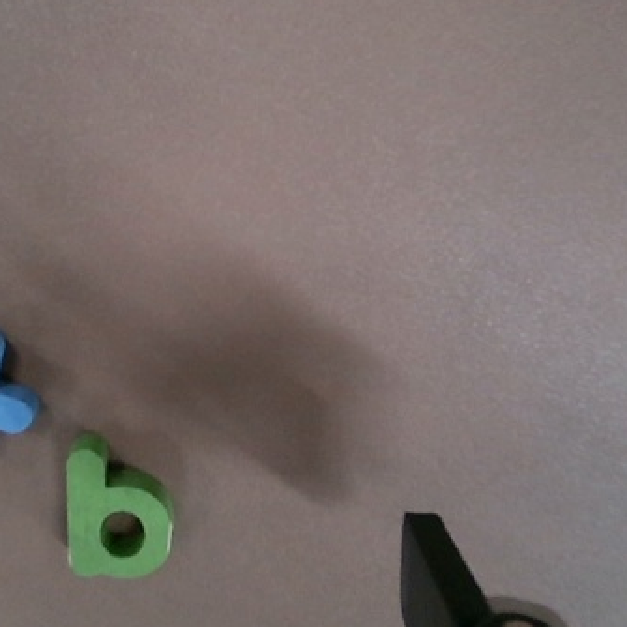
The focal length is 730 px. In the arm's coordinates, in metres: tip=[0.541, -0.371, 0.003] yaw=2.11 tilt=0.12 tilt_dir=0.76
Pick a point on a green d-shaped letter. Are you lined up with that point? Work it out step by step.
Green d-shaped letter: at (103, 493)
Going straight down, the gripper lands at: (195, 535)
Offset right in the picture ~ -0.020 m
Offset up in the picture ~ 0.015 m
Picture right, in the arm's axes = (cos(yaw), sin(yaw)) = (cos(2.11), sin(2.11)) = (-0.513, 0.858)
Picture up, in the arm's axes = (-sin(yaw), cos(yaw)) = (-0.858, -0.513)
Move = offset right * picture right + offset up * picture up = -0.020 * (-0.513, 0.858) + 0.015 * (-0.858, -0.513) = (-0.003, -0.025) m
Goal = tip + move = (0.541, -0.371) + (-0.003, -0.025) = (0.538, -0.396) m
Length of the move = sqrt((-0.003)**2 + (-0.025)**2) = 0.025 m
Lined up (within 0.02 m)? 0.025 >= 0.02, so no
